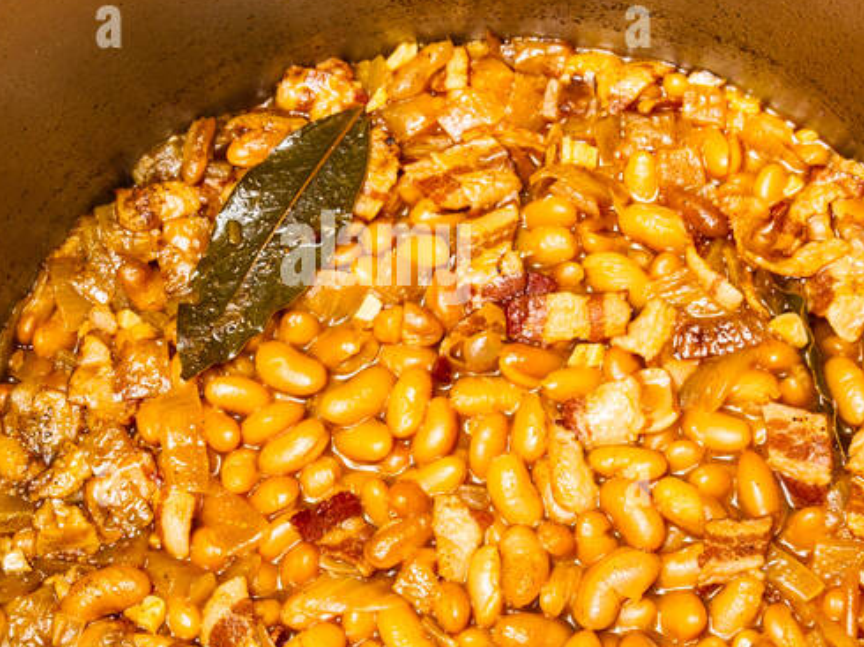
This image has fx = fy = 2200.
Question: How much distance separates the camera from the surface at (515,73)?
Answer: 56 cm

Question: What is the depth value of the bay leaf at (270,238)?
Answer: 54 cm

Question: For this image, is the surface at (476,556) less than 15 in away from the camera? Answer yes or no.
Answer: no

